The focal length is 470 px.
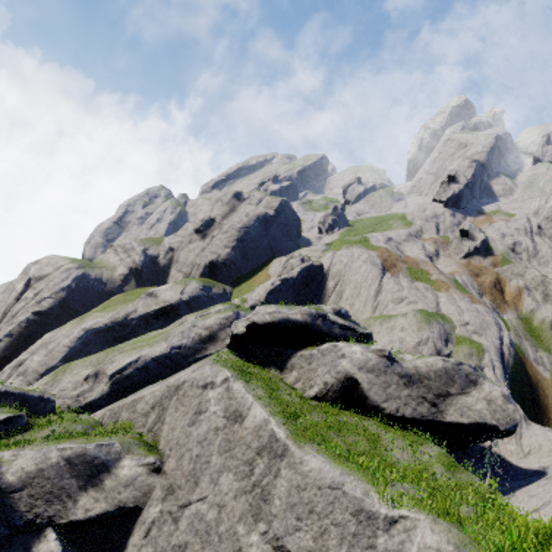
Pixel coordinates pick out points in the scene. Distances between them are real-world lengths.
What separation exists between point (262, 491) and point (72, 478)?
1203cm

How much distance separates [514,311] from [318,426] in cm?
4569

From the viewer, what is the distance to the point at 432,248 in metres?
71.1

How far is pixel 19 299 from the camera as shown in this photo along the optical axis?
213ft

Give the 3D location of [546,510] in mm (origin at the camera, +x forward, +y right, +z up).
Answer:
(24711, 14062, -11933)

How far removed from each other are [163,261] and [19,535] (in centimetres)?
4879

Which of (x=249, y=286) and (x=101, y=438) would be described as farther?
(x=249, y=286)

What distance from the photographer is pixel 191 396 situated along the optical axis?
2942 cm

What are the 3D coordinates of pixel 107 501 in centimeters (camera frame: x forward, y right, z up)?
(2856, -916, -1224)

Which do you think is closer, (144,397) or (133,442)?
(133,442)

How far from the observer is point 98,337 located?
5972cm

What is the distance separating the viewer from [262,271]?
73.8 m

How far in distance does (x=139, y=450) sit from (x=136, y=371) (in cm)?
1240

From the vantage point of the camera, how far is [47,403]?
3500 cm

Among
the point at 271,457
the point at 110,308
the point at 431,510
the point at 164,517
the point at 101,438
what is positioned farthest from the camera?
the point at 110,308

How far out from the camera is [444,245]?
72.7m

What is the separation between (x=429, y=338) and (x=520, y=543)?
116ft

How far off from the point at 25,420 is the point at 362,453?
2160 cm

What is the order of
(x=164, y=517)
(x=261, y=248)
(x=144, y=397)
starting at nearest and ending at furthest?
1. (x=164, y=517)
2. (x=144, y=397)
3. (x=261, y=248)

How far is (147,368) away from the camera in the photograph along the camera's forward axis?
138 feet

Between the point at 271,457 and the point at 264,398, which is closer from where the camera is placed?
the point at 271,457

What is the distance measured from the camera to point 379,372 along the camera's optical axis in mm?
29325

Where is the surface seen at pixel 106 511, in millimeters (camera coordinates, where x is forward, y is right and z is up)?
(28499, -9198, -12748)
